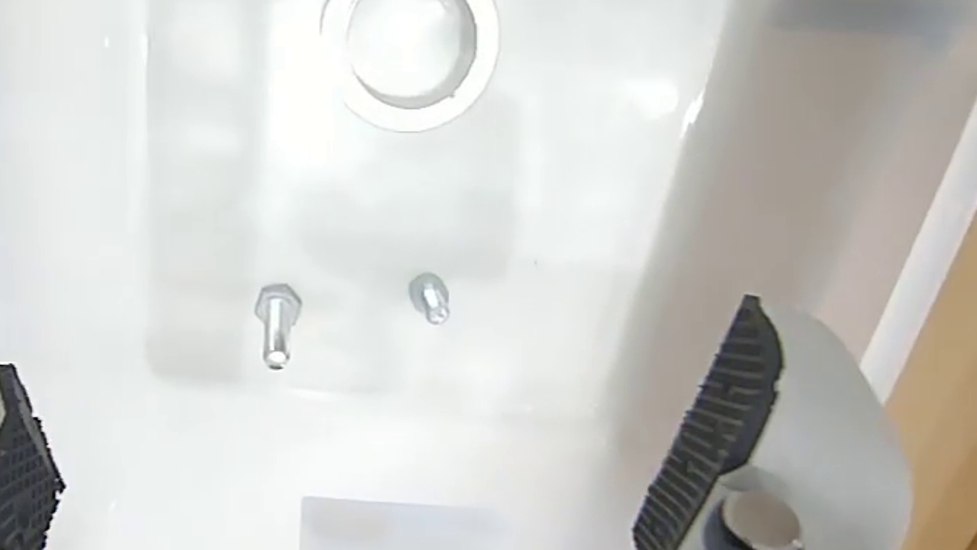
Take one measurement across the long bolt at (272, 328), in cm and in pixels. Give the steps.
True size ≈ 2.6 cm
Endpoints: (264, 360), (284, 284)
Size in the image = √((284 - 264)² + (360 - 284)²) = 79 px
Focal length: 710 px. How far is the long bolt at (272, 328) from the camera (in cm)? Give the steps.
Depth = focal length · true size / size in the image = 710 · 2.6 / 79 = 23.4 cm
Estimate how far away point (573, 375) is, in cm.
25.8
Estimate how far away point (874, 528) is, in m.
0.08
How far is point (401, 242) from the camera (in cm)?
23.1
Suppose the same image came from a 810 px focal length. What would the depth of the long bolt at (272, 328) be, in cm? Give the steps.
Depth = focal length · true size / size in the image = 810 · 2.6 / 79 = 26.7 cm
